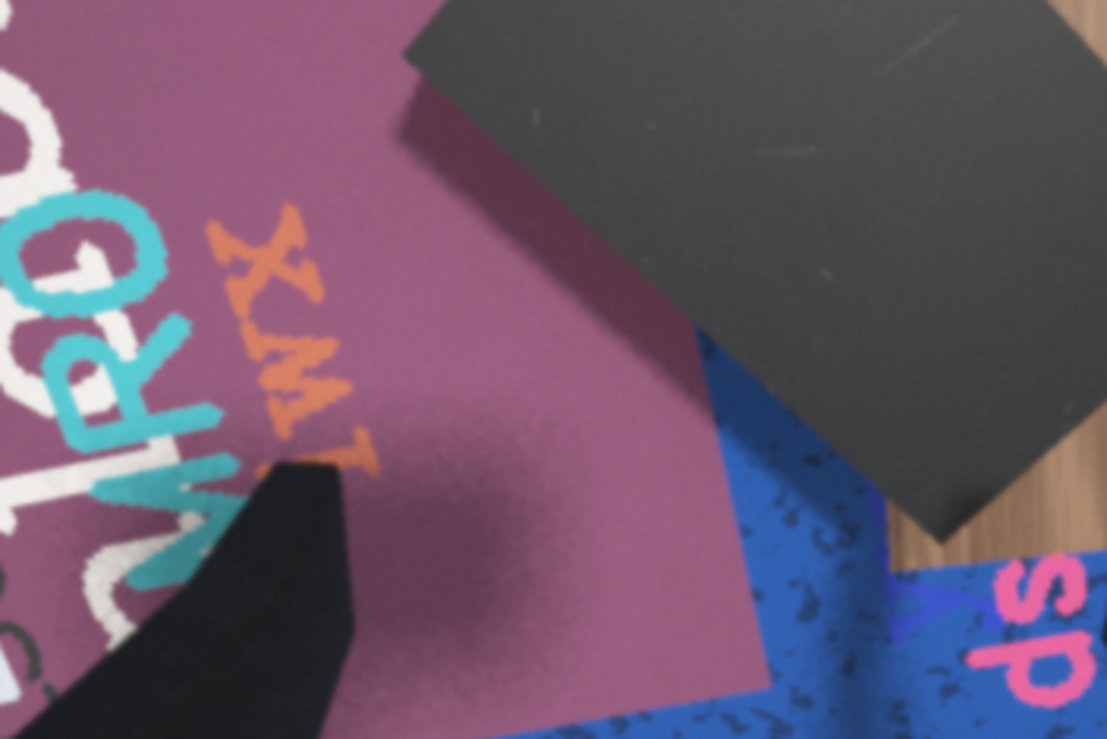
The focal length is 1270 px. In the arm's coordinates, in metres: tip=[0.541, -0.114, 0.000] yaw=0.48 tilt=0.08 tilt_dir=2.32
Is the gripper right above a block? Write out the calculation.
Block: at (841, 146)
Spot straight below the gripper: (710, 349)
Error right in the image ≈ 0.013 m
Error up in the image ≈ 0.035 m
Image right, in the arm's axes = (cos(yaw), sin(yaw)) = (cos(0.48), sin(0.48)) = (0.887, 0.462)
Image up, in the arm's axes = (-sin(yaw), cos(yaw)) = (-0.462, 0.887)
Move = error right · image right + error up · image up = 0.013 · (0.887, 0.462) + 0.035 · (-0.462, 0.887) = (-0.005, 0.037) m
Goal = tip + move = (0.541, -0.114) + (-0.005, 0.037) = (0.536, -0.077) m
Length of the move = √((-0.005)² + 0.037²) = 0.037 m
Lined up (within 0.02 m)? 0.037 ≥ 0.02, so no
